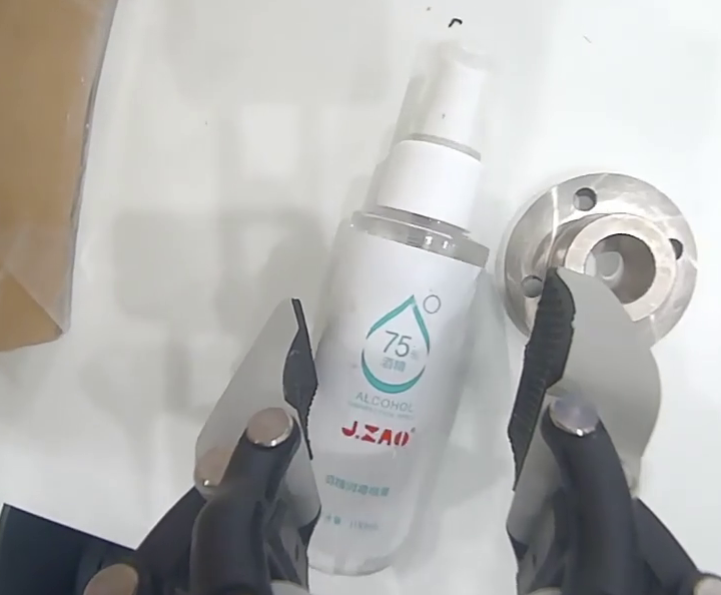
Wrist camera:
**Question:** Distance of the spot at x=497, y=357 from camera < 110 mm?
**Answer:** nope

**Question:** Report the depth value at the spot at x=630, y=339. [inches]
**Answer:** Depth: 4 in.

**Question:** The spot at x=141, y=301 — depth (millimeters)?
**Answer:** It's 175 mm away.

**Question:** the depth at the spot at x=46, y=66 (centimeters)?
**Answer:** 15 cm or so.

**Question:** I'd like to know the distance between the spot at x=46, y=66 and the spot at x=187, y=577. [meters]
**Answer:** Estimated: 0.15 m.

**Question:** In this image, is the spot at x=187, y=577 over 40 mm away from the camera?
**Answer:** yep

